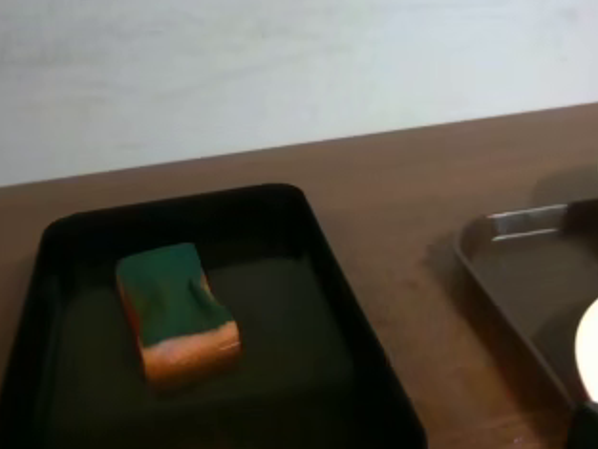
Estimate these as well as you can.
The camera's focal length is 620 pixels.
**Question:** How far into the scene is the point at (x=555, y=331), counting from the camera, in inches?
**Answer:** around 14.4 in

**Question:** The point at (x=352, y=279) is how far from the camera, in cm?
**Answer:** around 42.6 cm

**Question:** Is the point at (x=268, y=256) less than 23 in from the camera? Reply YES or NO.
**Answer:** YES

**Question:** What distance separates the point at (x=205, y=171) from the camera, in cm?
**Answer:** around 59.4 cm

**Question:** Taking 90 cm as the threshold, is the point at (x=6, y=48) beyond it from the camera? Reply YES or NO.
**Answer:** NO

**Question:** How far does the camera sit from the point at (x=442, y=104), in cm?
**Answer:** around 64.8 cm

